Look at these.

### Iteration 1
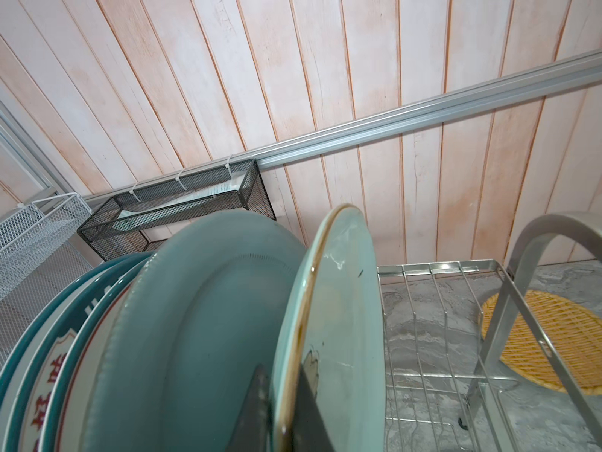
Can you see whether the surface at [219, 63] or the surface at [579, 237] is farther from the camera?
the surface at [219, 63]
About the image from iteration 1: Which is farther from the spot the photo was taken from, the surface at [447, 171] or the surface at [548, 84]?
the surface at [447, 171]

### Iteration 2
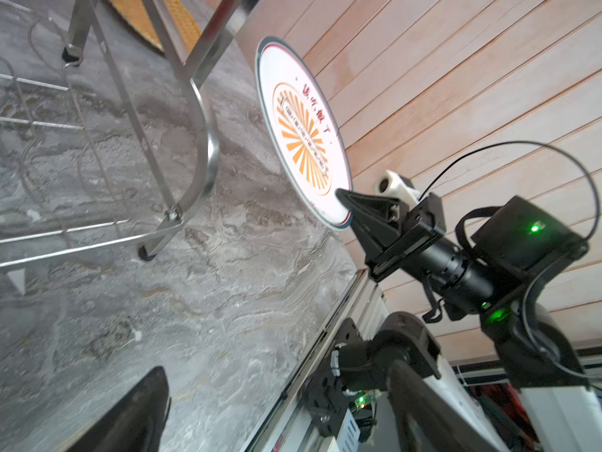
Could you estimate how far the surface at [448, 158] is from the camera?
58.1cm
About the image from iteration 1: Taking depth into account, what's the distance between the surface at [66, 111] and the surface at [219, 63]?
31.9cm
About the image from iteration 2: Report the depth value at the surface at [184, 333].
24.6cm
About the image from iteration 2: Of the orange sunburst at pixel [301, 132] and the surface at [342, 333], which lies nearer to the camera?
the orange sunburst at pixel [301, 132]
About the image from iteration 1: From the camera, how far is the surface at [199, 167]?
48.8cm
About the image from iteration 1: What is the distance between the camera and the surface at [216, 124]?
47.0cm
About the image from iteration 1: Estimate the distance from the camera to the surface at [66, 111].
45.2cm
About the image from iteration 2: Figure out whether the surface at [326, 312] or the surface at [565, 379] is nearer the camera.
the surface at [565, 379]
